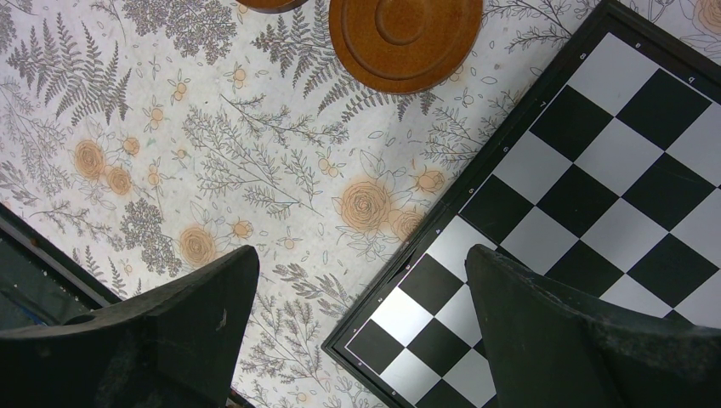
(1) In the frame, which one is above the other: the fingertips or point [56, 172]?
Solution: point [56, 172]
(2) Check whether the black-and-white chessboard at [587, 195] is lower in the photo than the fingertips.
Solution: nope
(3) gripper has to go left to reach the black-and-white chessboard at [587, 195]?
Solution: nope
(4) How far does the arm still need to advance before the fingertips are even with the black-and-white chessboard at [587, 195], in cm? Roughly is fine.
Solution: 8 cm
